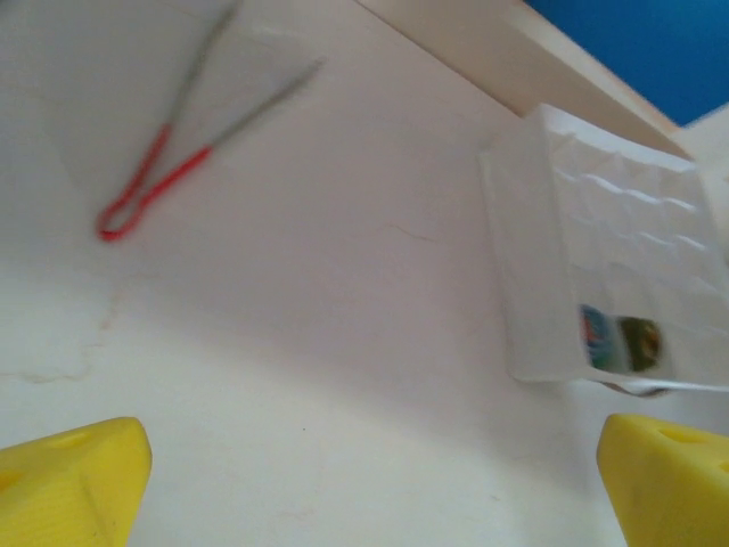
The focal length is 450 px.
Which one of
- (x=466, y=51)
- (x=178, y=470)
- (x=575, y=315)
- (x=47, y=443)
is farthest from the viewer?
(x=466, y=51)

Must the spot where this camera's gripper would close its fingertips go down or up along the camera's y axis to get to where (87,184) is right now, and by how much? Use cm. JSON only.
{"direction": "up", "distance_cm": 11.1}

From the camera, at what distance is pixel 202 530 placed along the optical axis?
339 mm

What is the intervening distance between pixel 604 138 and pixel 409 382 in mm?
418

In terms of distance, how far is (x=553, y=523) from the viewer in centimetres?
48.4

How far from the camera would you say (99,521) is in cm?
7.9

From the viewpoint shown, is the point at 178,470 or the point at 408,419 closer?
the point at 178,470

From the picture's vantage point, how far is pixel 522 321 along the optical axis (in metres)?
0.512

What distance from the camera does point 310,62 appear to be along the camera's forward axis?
1.731ft

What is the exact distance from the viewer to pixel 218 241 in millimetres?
414

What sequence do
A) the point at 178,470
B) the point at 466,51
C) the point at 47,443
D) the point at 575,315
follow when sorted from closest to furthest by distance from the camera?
the point at 47,443, the point at 178,470, the point at 575,315, the point at 466,51

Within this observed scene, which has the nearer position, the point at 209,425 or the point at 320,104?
the point at 209,425

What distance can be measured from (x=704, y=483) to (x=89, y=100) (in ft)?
1.594

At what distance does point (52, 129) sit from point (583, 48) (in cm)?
60.7

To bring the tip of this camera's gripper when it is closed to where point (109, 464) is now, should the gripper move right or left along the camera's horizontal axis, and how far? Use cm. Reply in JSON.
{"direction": "left", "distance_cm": 4.9}

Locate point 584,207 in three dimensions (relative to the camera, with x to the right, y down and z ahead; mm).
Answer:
(269, -79, 545)

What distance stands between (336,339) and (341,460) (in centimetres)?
11.1

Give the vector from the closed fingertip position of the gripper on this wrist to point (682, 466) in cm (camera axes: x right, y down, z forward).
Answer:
(4.8, -0.4, -2.4)

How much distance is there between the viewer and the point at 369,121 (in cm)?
54.1

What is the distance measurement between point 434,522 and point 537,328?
0.225 metres

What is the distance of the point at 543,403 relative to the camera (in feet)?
1.736

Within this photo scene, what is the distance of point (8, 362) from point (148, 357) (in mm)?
91

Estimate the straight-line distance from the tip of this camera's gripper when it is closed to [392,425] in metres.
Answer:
0.361

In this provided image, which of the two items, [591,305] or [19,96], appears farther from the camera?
[591,305]

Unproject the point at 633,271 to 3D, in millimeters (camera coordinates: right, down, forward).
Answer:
(334, -1, 552)

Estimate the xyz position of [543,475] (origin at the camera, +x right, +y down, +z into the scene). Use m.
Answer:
(0.200, 0.227, 0.497)

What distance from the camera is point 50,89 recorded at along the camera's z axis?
38.8 centimetres
